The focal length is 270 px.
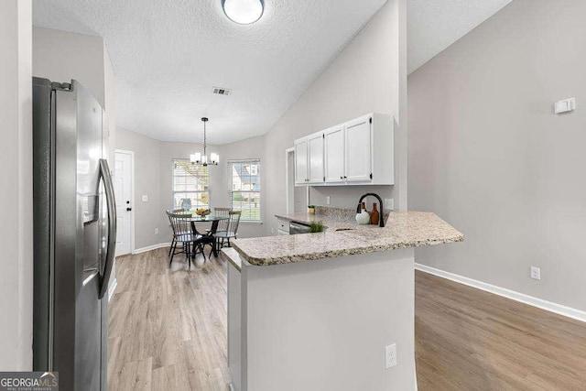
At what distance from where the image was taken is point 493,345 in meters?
2.18

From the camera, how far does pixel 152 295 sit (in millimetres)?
3336

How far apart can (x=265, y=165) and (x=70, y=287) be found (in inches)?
223

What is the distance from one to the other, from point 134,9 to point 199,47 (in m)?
0.73

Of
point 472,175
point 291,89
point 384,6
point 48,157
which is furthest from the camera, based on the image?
point 291,89

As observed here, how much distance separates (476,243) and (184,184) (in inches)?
239

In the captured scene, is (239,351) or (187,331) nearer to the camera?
(239,351)

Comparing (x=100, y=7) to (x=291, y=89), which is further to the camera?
(x=291, y=89)

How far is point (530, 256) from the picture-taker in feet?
9.89

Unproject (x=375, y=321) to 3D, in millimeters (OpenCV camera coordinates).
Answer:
(435, 663, 1412)

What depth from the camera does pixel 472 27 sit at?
349cm

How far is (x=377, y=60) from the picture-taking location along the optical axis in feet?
9.79

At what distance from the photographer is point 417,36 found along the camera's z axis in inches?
140

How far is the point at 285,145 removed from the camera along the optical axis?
5.52m

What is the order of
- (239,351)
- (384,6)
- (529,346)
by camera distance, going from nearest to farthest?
(239,351), (529,346), (384,6)

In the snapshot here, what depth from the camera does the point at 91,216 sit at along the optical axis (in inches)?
46.4

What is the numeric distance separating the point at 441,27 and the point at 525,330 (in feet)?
11.5

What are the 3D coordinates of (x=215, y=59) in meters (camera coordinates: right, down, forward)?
(-0.97, -1.71, 3.37)

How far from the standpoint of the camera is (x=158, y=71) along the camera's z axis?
3.49 meters

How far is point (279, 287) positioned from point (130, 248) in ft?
17.8

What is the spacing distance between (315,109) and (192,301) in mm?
3277

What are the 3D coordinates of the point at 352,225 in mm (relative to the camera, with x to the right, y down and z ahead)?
(655, 335, 2984)

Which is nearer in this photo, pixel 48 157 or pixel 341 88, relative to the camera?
pixel 48 157
